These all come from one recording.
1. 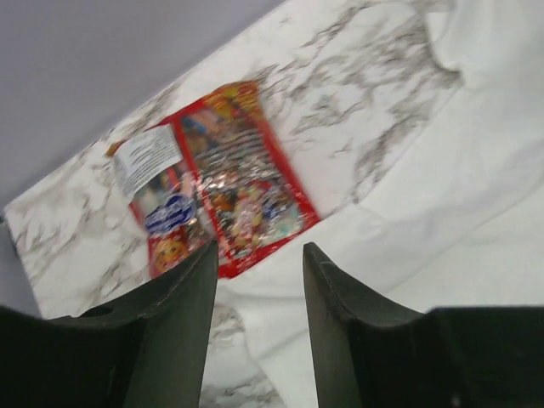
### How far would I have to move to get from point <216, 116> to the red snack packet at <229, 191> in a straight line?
9.2 cm

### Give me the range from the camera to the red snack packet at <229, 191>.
36.2 cm

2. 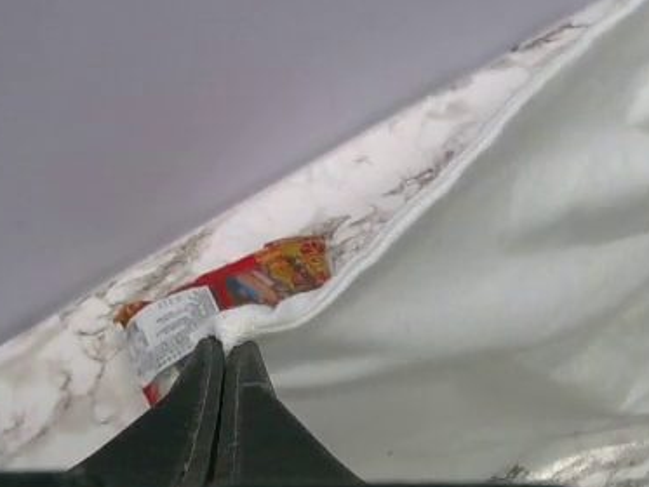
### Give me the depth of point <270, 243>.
63.1 cm

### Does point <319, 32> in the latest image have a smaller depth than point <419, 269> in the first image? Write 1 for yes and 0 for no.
0

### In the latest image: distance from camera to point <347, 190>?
69.1 cm

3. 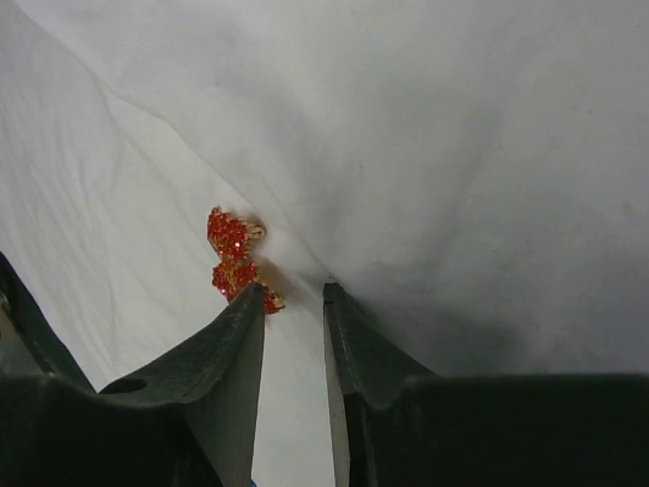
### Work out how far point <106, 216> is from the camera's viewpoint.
24.5 cm

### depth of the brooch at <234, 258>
16.1 cm

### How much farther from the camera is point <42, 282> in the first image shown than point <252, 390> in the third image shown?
31.8 cm

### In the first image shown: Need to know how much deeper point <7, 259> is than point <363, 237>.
12.3 cm

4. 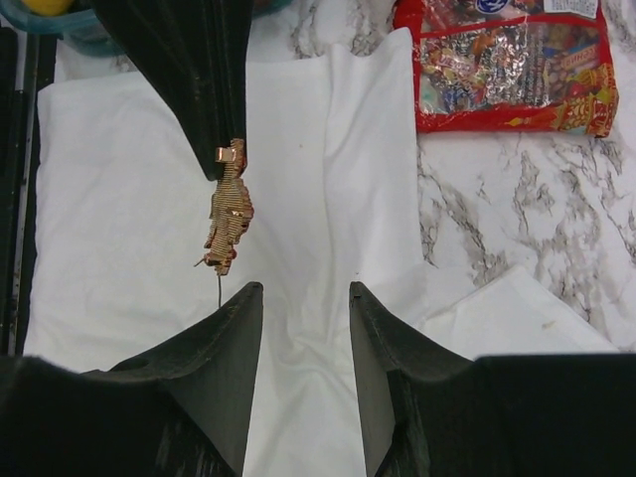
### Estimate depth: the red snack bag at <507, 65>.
39.8 cm

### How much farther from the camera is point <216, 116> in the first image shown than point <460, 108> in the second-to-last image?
28.3 cm

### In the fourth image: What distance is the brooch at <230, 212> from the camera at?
12.9 cm

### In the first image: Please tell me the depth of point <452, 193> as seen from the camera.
35.0 cm

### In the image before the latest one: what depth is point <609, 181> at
8.6 cm

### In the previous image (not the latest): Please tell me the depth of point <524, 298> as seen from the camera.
10.6 cm

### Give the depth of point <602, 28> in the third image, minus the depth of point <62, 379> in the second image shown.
-54.8 cm

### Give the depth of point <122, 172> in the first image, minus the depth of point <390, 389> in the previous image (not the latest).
31.1 cm

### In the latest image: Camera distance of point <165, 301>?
40.1 cm

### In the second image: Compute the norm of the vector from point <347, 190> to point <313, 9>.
18.8 cm

